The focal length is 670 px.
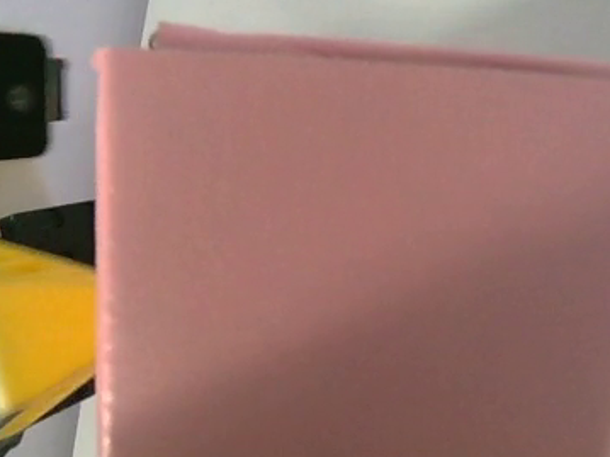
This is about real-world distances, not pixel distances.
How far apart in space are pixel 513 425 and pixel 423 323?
0.012 meters

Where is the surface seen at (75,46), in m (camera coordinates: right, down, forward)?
(-0.228, -0.180, 0.682)

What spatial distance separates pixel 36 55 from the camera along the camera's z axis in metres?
0.241

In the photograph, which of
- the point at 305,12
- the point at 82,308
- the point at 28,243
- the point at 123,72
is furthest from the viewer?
the point at 305,12

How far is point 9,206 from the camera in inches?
9.46

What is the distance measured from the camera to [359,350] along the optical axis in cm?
5.4

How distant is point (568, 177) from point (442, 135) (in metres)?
0.011

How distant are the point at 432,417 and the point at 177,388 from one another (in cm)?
2.1

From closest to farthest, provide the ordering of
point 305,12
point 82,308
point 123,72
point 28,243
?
point 123,72 → point 82,308 → point 28,243 → point 305,12

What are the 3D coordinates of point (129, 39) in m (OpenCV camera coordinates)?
(-0.180, -0.193, 0.704)

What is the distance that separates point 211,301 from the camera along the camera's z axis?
0.176 feet

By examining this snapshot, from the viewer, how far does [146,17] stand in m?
0.681

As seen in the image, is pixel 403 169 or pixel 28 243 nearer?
pixel 403 169

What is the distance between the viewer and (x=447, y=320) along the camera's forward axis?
5.4 cm

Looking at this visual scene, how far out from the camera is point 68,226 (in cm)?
24.6

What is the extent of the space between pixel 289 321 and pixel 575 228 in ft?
0.081

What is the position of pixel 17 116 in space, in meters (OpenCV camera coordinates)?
(-0.101, -0.039, 0.238)

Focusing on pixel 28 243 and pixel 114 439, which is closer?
pixel 114 439

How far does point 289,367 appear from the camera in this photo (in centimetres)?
5.4

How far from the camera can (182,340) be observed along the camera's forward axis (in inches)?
2.12
